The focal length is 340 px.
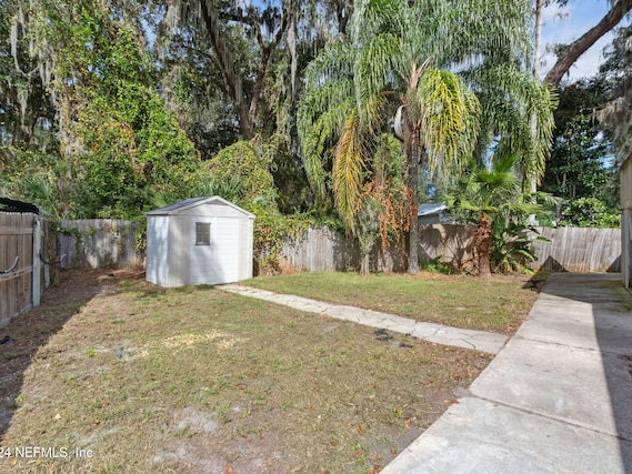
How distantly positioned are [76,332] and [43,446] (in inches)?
109

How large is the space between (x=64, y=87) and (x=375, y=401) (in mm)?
14479

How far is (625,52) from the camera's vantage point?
517 inches

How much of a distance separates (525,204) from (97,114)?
1385 cm

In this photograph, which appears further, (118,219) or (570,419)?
(118,219)

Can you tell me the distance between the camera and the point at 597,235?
10.4 m

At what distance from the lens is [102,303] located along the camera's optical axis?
20.6 ft

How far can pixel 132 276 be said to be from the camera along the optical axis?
366 inches

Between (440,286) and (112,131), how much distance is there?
38.2ft

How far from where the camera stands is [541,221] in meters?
12.0

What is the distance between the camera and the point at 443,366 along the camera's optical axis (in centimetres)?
343

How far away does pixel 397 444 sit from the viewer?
2.23 m

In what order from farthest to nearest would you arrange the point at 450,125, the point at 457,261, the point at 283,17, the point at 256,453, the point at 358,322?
the point at 283,17, the point at 457,261, the point at 450,125, the point at 358,322, the point at 256,453

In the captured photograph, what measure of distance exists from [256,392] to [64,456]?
1306mm

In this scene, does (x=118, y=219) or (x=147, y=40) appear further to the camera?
(x=147, y=40)

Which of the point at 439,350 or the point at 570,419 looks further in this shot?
the point at 439,350

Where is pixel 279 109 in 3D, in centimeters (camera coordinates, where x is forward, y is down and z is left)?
(1377, -518, 147)

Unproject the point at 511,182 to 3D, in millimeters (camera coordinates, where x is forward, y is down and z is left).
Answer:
(8683, -1420, -5108)

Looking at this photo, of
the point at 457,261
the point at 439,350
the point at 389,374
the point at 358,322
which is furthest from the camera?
the point at 457,261

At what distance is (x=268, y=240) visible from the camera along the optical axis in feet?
33.3

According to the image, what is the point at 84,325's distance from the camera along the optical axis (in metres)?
4.91

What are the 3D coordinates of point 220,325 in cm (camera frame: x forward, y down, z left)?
(493, 128, 137)

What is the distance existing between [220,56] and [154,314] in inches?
444
